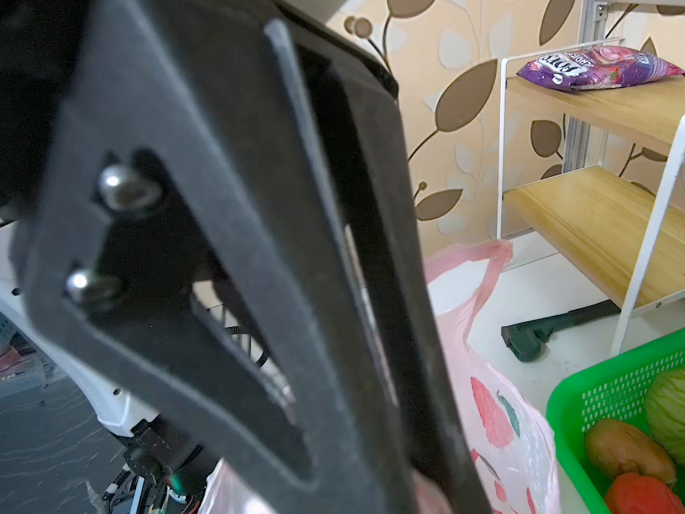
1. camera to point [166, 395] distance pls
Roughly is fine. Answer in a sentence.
Point [166, 395] sits about 73 mm away.
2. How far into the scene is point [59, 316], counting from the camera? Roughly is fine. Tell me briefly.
About 77 mm.
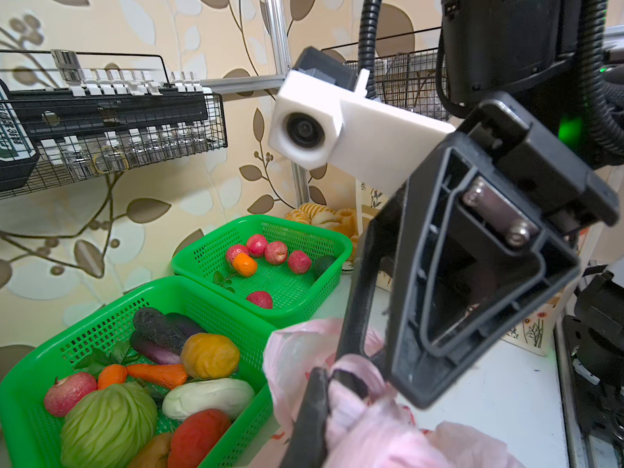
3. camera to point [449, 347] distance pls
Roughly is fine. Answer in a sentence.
Point [449, 347] sits about 75 mm away.
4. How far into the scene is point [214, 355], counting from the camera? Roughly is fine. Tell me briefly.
About 408 mm.
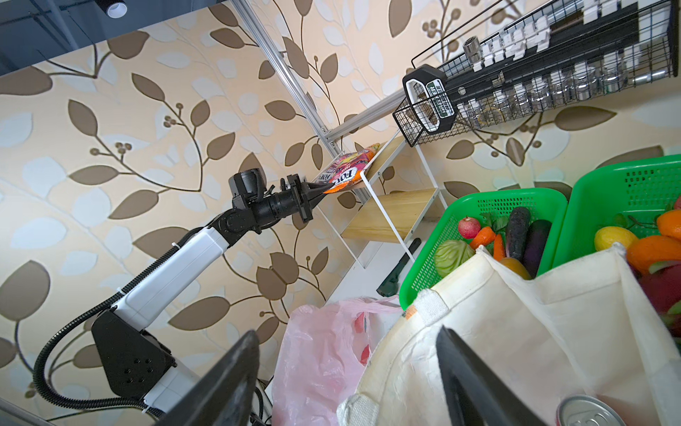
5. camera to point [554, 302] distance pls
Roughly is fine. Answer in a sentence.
Point [554, 302] sits about 221 mm away.
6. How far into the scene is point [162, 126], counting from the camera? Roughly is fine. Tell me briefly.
About 671 mm.
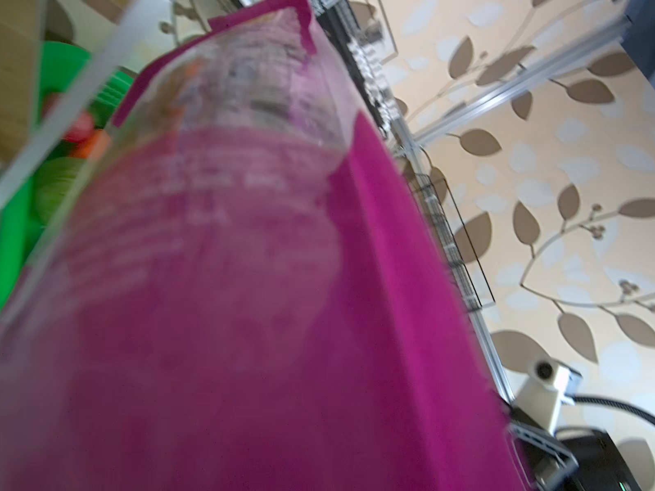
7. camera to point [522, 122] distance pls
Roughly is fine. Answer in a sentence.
Point [522, 122] sits about 740 mm away.
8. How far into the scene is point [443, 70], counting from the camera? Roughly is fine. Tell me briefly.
About 646 mm.
